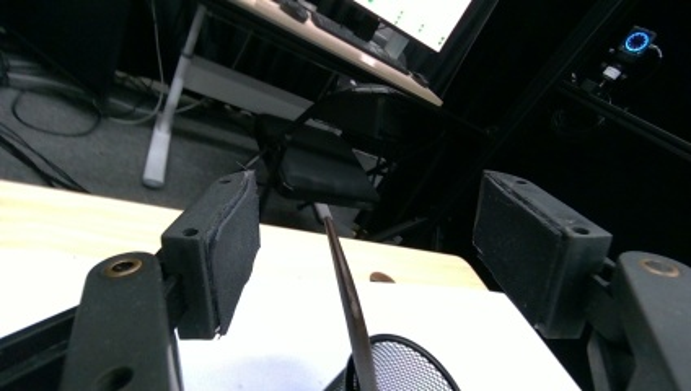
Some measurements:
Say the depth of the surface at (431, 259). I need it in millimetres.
595 mm
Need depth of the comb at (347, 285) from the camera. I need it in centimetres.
12.3 cm
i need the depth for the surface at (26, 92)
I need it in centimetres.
133.4 cm
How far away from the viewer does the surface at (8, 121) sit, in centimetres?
119.1 cm
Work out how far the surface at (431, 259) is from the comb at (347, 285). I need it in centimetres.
49.9 cm
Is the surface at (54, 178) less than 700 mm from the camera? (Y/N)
N
